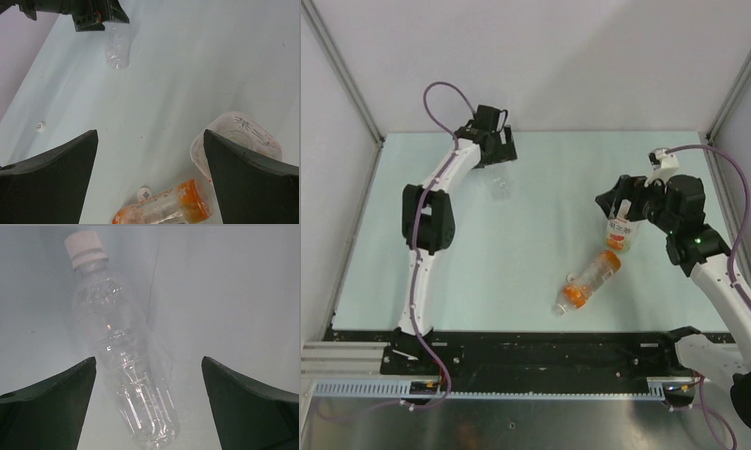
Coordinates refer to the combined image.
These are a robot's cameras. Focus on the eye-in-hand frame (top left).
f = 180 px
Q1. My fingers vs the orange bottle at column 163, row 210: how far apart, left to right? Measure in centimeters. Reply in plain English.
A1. The lateral shift required before the jaws line up with the orange bottle at column 163, row 210 is 2.1 centimeters to the right.

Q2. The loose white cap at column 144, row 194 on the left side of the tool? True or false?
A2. True.

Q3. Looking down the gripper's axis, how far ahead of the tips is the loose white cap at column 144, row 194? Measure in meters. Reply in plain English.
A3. Looking down the gripper's axis, the fingertips are behind the loose white cap at column 144, row 194 by 0.027 meters.

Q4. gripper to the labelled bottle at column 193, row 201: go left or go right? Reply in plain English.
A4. The labelled bottle at column 193, row 201 lies to the gripper's right.

